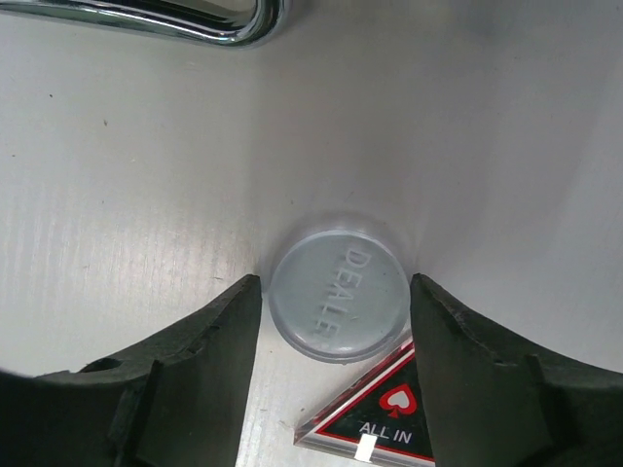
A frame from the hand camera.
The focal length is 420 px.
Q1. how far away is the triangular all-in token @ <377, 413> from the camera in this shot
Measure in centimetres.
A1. 16.2 cm

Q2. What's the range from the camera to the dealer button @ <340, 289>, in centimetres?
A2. 15.0 cm

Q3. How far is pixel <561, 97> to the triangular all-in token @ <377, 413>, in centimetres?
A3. 13.0 cm

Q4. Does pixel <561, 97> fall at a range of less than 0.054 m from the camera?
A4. no

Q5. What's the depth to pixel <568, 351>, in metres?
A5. 0.152 m

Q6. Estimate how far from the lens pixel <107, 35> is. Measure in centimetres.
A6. 13.3 cm

